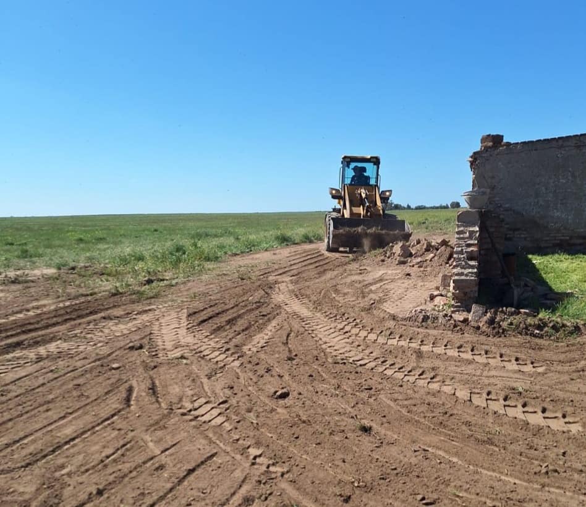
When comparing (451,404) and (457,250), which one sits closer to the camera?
(451,404)

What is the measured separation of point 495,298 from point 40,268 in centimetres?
1337

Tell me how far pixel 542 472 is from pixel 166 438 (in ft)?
10.3

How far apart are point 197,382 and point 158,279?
719 cm

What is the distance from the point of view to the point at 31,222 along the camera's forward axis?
7569 centimetres

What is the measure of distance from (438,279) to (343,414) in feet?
19.5

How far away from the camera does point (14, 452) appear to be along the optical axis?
3826 mm

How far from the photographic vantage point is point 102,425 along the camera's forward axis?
4266 mm

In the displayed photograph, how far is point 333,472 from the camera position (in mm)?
3539

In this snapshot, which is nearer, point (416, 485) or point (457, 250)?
point (416, 485)

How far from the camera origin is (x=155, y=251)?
703 inches

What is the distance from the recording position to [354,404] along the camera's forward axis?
4.68 metres

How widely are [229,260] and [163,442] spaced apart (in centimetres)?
1200

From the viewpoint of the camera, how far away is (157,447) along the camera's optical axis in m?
3.88

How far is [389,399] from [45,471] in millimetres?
3264

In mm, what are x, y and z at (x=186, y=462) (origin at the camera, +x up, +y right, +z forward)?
(-1706, -867, 3664)

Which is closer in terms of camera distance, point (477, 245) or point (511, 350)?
point (511, 350)

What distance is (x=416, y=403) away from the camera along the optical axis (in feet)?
15.5

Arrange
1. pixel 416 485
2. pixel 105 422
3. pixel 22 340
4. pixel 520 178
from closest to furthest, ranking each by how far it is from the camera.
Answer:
pixel 416 485 < pixel 105 422 < pixel 22 340 < pixel 520 178

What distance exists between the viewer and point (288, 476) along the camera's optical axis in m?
3.49

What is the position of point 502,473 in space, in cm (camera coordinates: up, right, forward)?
(-174, 166, 354)

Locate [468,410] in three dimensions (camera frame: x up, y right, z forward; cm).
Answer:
(-160, 179, 457)

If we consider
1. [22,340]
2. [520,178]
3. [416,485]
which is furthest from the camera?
[520,178]
